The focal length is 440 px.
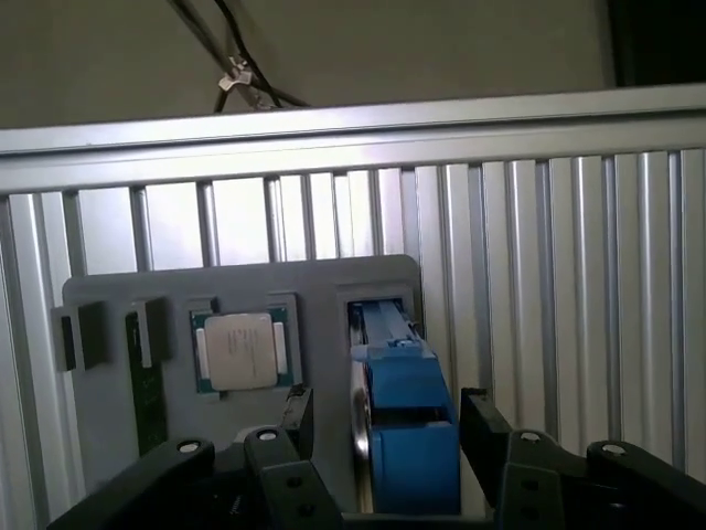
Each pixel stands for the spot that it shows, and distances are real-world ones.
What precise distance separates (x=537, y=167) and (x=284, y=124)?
6.11 inches

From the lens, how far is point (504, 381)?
10.48 inches

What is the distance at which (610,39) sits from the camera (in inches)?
41.82

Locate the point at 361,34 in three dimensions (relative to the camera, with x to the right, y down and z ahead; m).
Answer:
(0.021, -0.571, 1.049)

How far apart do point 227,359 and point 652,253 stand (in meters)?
0.26

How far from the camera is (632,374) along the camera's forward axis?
26.8 centimetres

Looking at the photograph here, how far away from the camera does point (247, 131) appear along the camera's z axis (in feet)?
0.84

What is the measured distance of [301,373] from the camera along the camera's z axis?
9.79 inches

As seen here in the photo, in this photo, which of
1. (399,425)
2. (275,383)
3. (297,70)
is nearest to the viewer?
(399,425)

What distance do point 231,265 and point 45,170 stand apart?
124mm

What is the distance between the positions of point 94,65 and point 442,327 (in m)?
1.17

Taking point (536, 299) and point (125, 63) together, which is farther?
point (125, 63)

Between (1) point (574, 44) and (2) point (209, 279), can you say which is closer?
(2) point (209, 279)

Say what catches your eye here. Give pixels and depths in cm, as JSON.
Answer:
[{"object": "blue-edged disk", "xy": [403, 385], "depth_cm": 12.2}, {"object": "square silver processor chip", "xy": [241, 350], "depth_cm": 24.4}]

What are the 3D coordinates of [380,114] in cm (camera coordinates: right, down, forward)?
(1.6, -9.3, 25.8)

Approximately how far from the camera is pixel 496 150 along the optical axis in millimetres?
262

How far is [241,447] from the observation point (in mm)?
111

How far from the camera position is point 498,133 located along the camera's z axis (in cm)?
26.4
